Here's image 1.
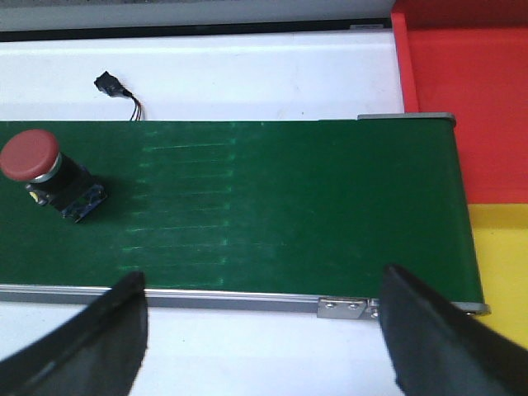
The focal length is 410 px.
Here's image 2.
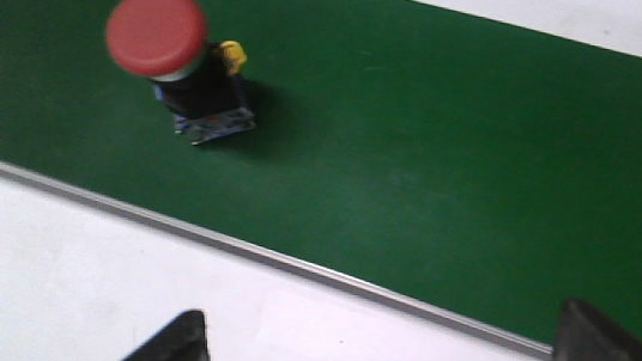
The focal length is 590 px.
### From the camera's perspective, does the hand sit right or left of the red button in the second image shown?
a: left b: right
b

